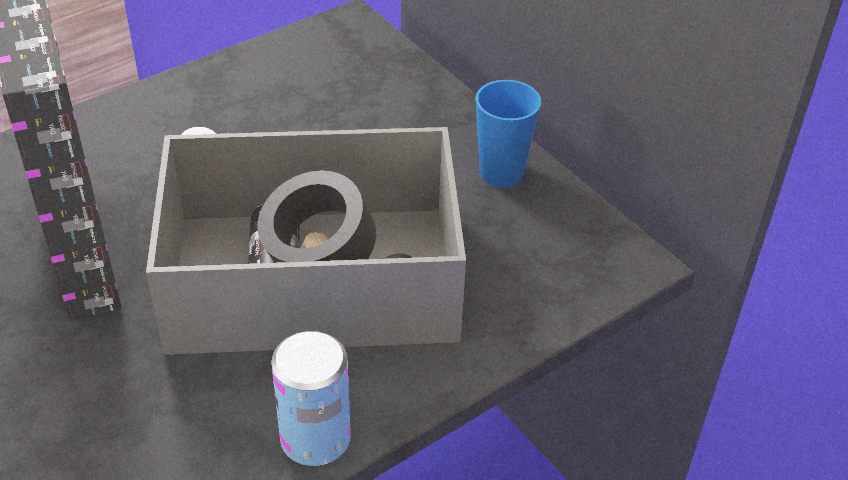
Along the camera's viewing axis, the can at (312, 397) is 978 mm out.
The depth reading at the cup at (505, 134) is 1268 mm.
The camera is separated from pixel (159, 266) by 1100 mm.
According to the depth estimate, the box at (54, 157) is 1030 mm from the camera.
